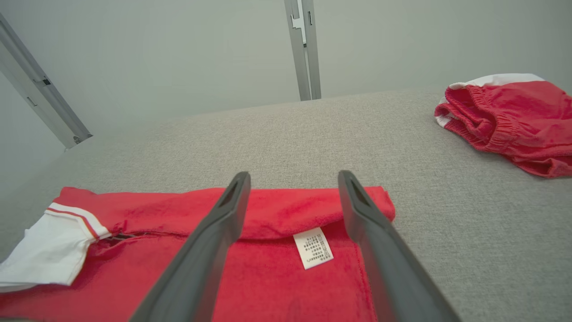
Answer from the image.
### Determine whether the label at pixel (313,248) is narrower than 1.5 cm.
No.

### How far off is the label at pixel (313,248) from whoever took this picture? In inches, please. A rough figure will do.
About 7 in.

